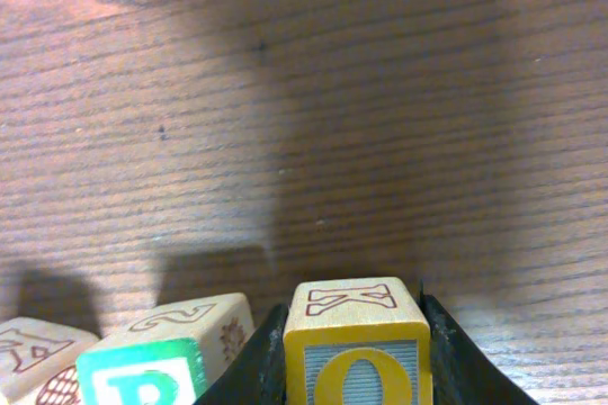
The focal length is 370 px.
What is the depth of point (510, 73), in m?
0.098
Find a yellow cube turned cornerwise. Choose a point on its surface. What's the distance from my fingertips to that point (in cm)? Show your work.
Where the fingertips would meet: at (347, 335), depth ≈ 9.5 cm
Yellow cube turned cornerwise: at (357, 335), depth ≈ 7.5 cm
Ahead = object depth - fingertip depth = 7.5 - 9.5 = -2.0 cm
Right of the fingertips ≈ 0.2 cm
Down from the fingertips ≈ -0.7 cm
Straight-line distance = √(ahead² + right² + down²) = √((-2.0)² + 0.2² + (-0.7)²) = 2.1 cm
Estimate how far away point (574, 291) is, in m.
0.101
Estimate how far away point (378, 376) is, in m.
0.076
